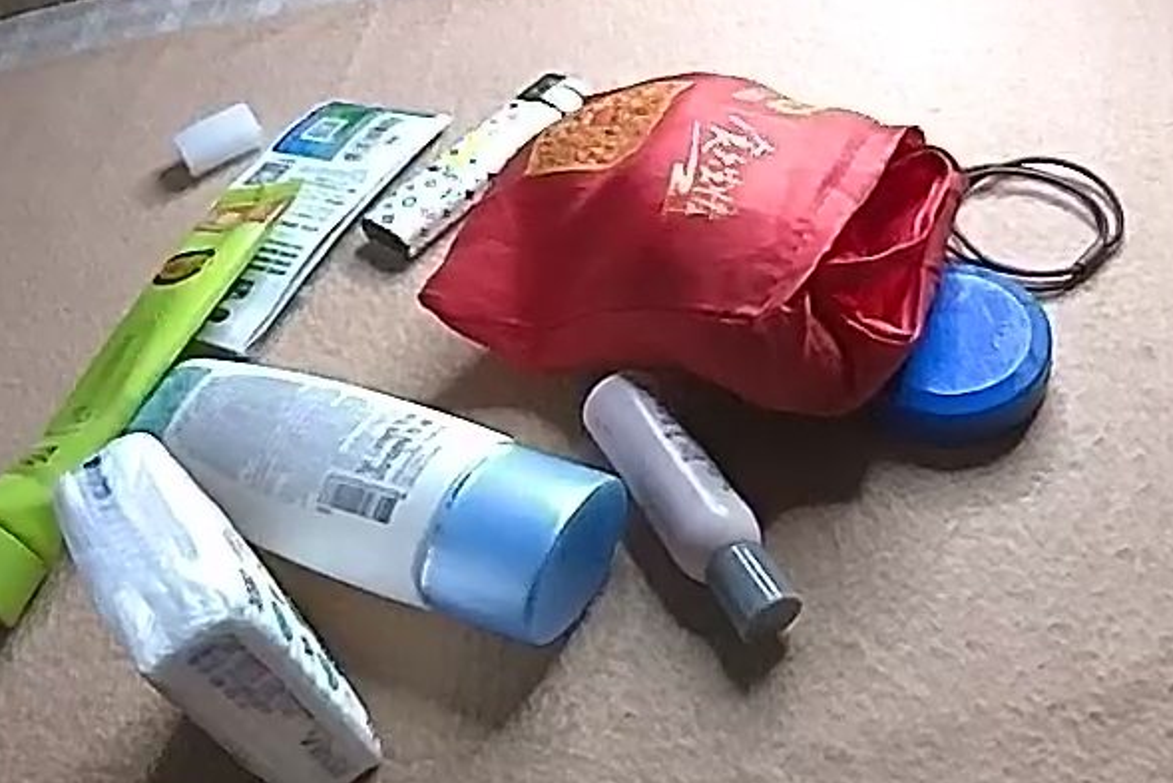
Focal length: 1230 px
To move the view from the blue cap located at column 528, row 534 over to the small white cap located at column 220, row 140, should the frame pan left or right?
Left.
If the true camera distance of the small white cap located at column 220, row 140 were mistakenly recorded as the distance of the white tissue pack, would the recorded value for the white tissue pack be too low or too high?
Too high.
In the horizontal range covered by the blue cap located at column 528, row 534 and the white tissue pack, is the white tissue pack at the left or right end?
Left.
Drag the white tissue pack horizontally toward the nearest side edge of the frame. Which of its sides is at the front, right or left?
Left.
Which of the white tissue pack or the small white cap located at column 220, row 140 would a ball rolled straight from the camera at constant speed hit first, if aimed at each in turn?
The white tissue pack.
